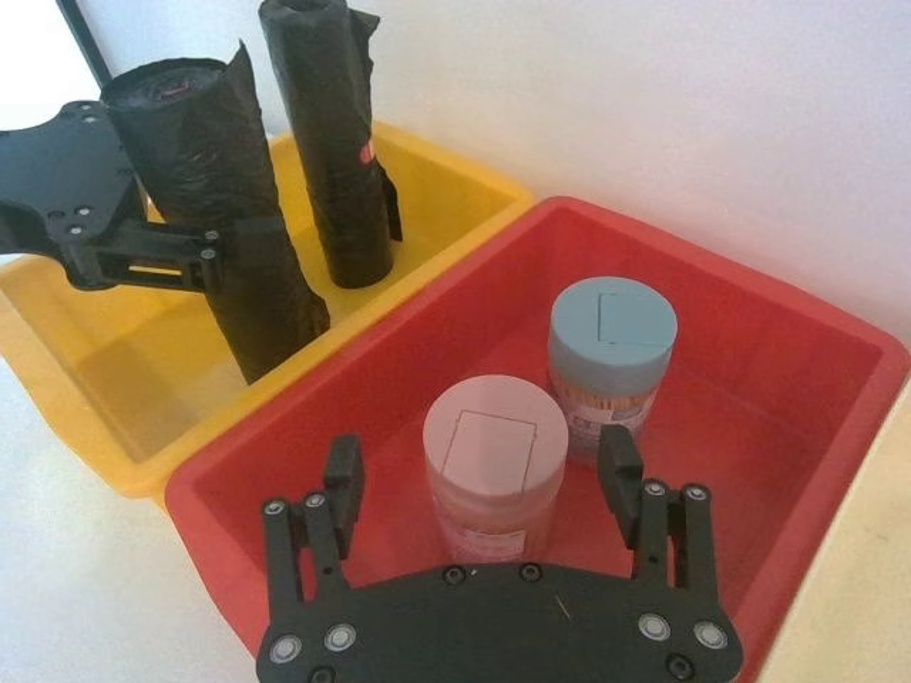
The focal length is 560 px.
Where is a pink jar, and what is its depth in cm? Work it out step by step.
Position in the image: (490, 457)
Opposite edges: (426, 468), (564, 468)
Apparent size = 564 - 426 = 138 px
Physical size ≈ 4.5 cm
Distance = focal length · physical size / apparent size = 560 · 4.5 / 138 = 18.3 cm
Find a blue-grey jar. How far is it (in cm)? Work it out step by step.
Position in the image: (609, 349)
Opposite edges: (548, 364), (668, 364)
Apparent size = 668 - 548 = 120 px
Physical size ≈ 4.6 cm
Distance = focal length · physical size / apparent size = 560 · 4.6 / 120 = 21.5 cm
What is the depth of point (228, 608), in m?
0.168
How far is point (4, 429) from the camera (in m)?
0.304
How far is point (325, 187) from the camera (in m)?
0.309
